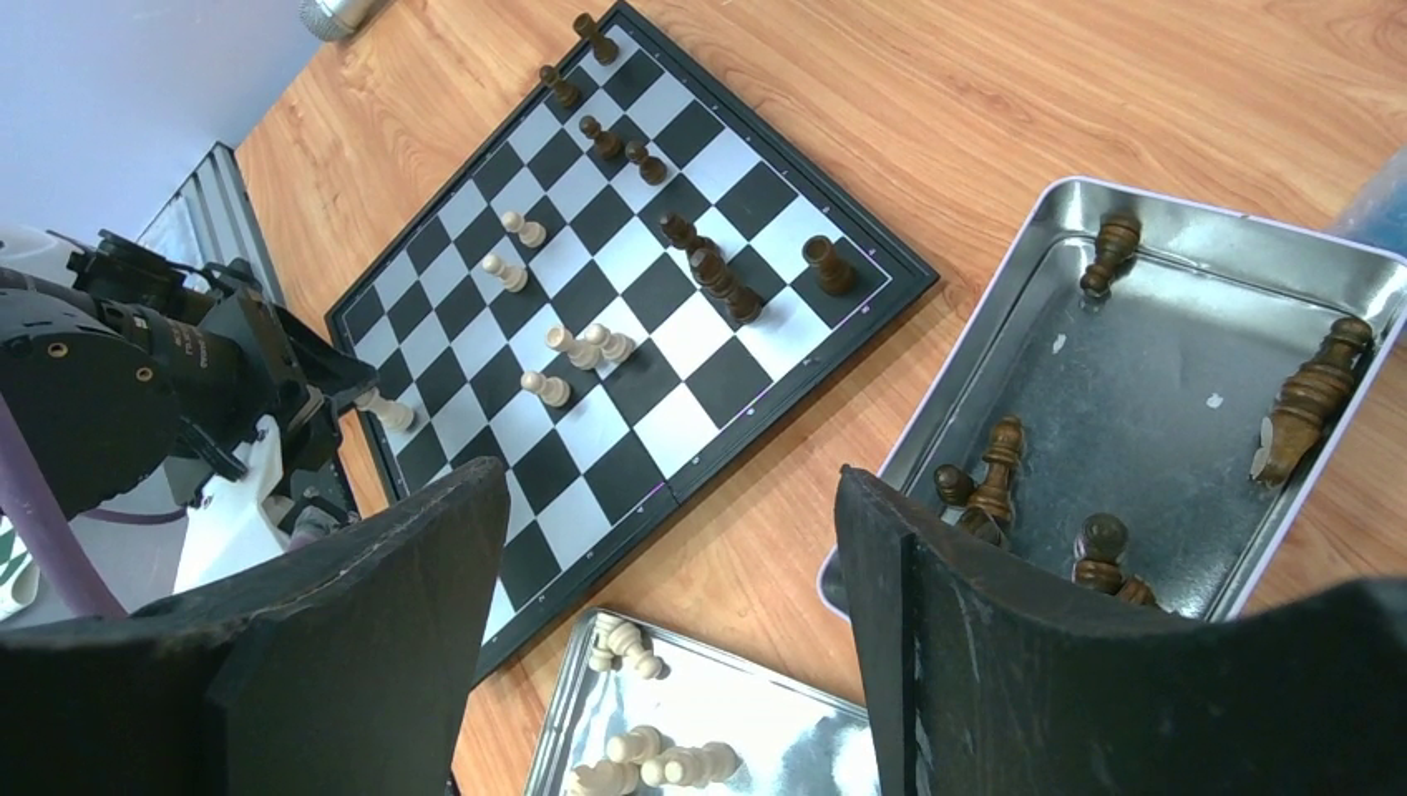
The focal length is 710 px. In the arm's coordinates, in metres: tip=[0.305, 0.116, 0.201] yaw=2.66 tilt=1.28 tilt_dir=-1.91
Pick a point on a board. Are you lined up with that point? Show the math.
Board: at (613, 456)
Going straight down, the gripper lands at: (873, 577)
Offset right in the picture: about -0.124 m
Offset up in the picture: about 0.065 m
Picture right, in the arm's axes = (cos(yaw), sin(yaw)) = (cos(2.66), sin(2.66)) = (-0.886, 0.463)
Picture up, in the arm's axes = (-sin(yaw), cos(yaw)) = (-0.463, -0.886)
Move = offset right * picture right + offset up * picture up = -0.124 * (-0.886, 0.463) + 0.065 * (-0.463, -0.886) = (0.080, -0.115) m
Goal = tip + move = (0.305, 0.116) + (0.080, -0.115) = (0.385, 0.001) m
Length of the move = sqrt(0.080^2 + (-0.115)^2) = 0.140 m
Lined up (within 0.02 m)? 0.140 >= 0.02, so no
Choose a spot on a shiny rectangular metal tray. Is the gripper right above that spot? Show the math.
Shiny rectangular metal tray: at (793, 730)
Going straight down, the gripper lands at: (873, 577)
Offset right in the picture: about -0.039 m
Offset up in the picture: about -0.061 m
Picture right, in the arm's axes = (cos(yaw), sin(yaw)) = (cos(2.66), sin(2.66)) = (-0.886, 0.463)
Picture up, in the arm's axes = (-sin(yaw), cos(yaw)) = (-0.463, -0.886)
Move = offset right * picture right + offset up * picture up = -0.039 * (-0.886, 0.463) + (-0.061) * (-0.463, -0.886) = (0.063, 0.036) m
Goal = tip + move = (0.305, 0.116) + (0.063, 0.036) = (0.368, 0.152) m
Length of the move = sqrt(0.063^2 + 0.036^2) = 0.073 m
Lined up (within 0.02 m)? 0.073 >= 0.02, so no
